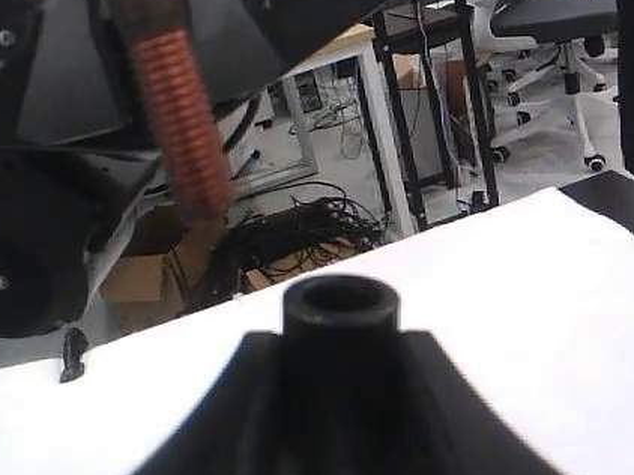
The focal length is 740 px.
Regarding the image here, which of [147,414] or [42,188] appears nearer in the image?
[42,188]

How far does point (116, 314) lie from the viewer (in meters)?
2.19

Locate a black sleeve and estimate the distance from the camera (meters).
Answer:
[341, 384], 0.106 meters

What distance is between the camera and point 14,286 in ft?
0.88

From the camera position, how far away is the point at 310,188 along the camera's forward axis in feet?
9.30

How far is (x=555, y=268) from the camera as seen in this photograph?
0.65m

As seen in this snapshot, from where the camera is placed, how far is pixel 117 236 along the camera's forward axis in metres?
0.29

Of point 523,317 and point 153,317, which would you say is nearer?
point 523,317

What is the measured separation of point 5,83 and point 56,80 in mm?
21

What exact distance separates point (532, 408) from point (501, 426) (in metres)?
0.45

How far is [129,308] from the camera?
2152mm

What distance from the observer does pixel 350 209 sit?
2213 mm

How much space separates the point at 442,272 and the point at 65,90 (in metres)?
0.58

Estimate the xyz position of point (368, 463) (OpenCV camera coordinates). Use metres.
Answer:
(0.008, 0.033, 0.110)

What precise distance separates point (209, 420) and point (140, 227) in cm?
234.2

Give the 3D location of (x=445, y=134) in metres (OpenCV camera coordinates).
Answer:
(0.441, -0.353, 2.489)

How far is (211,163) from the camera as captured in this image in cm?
10.6
